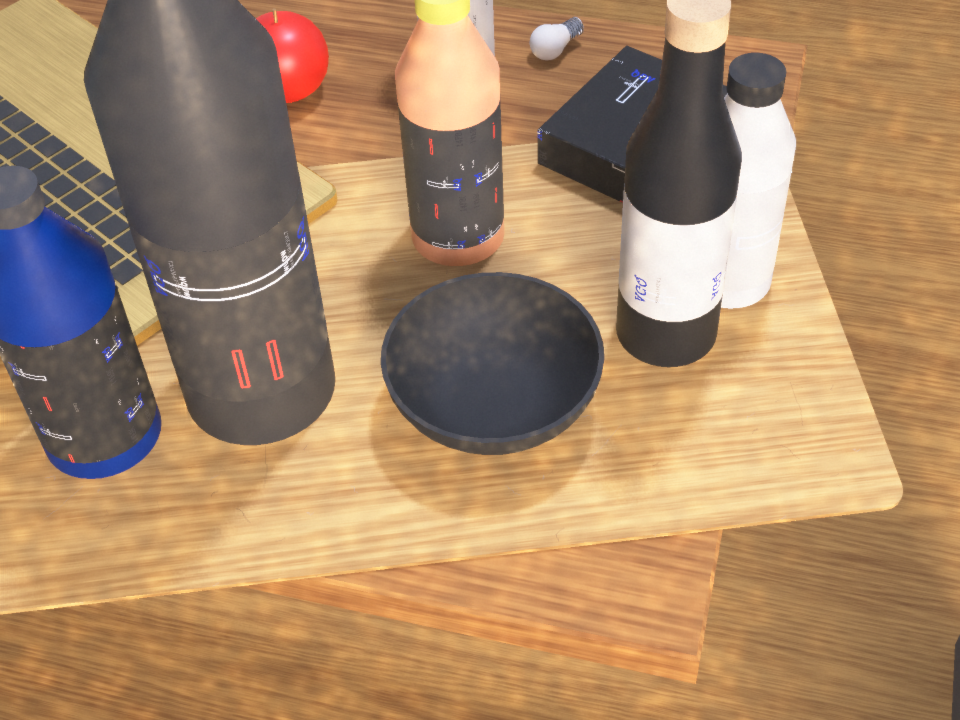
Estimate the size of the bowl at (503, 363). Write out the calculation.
Real size ≈ 12.2 cm
Edges: (381, 363), (603, 363)
Size in pixels = 603 − 381 = 222 px
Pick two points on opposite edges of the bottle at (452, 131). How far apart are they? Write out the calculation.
Real size ≈ 5.7 cm
Edges: (401, 134), (500, 130)
Size in pixels = √((500 − 401)² + (134 − 130)²) = 99 px
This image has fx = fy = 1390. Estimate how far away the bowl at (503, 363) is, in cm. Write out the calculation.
Depth = focal length × real size / size in pixels = 1390 × 12.2 / 222 = 76.4 cm
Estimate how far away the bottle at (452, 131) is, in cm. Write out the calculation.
Depth = focal length × real size / size in pixels = 1390 × 5.7 / 99 = 80.0 cm
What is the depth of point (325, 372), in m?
0.79
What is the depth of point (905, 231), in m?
1.98
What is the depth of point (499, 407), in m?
0.79
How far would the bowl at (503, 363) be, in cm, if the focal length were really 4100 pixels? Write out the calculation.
Depth = focal length × real size / size in pixels = 4100 × 12.2 / 222 = 225.3 cm
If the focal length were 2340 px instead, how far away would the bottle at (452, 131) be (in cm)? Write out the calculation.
Depth = focal length × real size / size in pixels = 2340 × 5.7 / 99 = 134.7 cm
